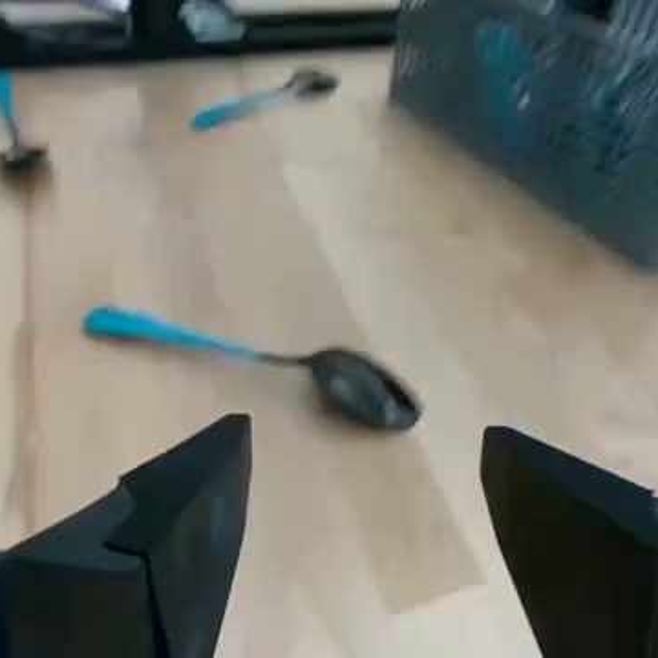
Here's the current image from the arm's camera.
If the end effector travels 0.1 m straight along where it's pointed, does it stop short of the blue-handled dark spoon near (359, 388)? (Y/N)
Y.
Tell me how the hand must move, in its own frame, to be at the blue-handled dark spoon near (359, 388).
Right by 0.011 m, then down by 0.082 m, then forward by 0.186 m.
